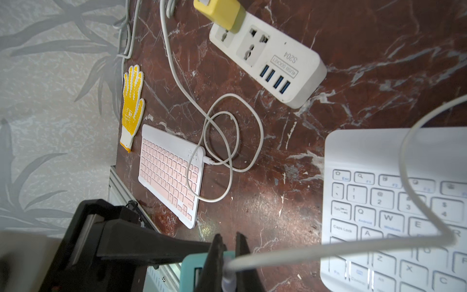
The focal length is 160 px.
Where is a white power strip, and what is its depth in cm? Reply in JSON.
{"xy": [287, 68], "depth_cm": 16.4}
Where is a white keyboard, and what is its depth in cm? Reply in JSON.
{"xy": [368, 208], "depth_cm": 14.7}
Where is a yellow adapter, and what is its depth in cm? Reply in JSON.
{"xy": [226, 12], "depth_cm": 17.8}
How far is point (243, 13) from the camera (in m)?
0.189
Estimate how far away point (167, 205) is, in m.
0.362
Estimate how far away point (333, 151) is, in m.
0.163
